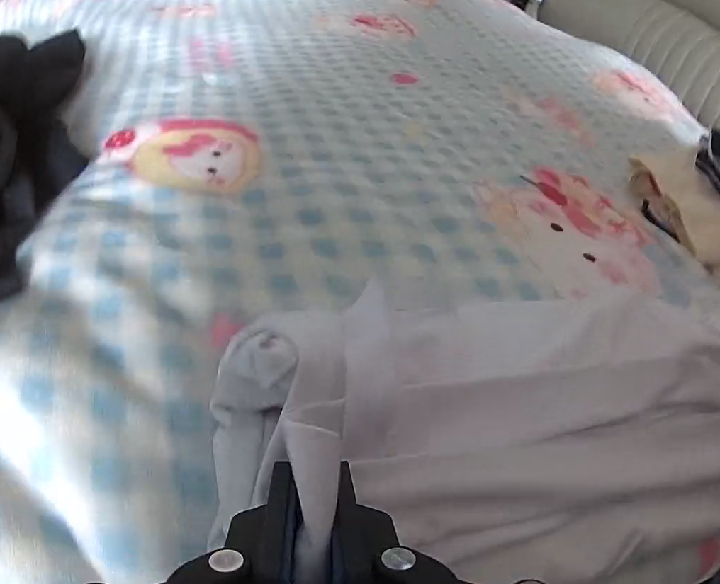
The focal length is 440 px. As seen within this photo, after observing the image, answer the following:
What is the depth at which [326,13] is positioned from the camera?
0.718 m

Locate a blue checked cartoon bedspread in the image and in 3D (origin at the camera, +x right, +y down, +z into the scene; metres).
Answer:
(281, 71), at (-0.084, -0.268, 0.471)

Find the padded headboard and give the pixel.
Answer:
[706,28]

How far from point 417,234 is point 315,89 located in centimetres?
25.7

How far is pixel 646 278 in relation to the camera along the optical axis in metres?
0.311

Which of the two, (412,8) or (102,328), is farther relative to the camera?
(412,8)

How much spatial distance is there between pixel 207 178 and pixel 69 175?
11.1cm

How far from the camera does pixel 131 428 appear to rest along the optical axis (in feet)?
0.465

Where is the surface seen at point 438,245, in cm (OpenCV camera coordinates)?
(4.9, -3.0, 27.1)

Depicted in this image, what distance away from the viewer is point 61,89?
34.7 centimetres

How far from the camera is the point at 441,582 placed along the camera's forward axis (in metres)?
0.062

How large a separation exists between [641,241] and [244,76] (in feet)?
1.462

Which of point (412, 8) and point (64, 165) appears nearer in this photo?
point (64, 165)

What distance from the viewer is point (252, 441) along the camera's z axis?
0.477ft

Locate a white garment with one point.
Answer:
[529, 403]

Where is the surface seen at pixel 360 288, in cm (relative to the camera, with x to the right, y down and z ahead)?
(0.0, -0.2, 23.2)

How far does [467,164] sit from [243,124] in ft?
0.641

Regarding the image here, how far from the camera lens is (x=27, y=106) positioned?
0.234 m

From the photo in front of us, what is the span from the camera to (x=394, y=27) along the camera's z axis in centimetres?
73.3

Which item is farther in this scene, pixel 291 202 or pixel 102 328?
pixel 291 202
